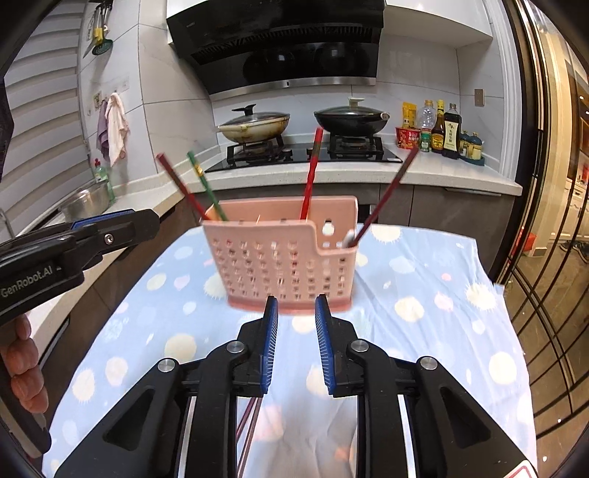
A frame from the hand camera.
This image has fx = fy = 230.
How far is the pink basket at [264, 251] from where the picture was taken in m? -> 0.258 metres
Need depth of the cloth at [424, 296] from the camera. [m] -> 0.309 metres
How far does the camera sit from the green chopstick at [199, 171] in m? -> 0.270 metres
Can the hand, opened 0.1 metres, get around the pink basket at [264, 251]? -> No
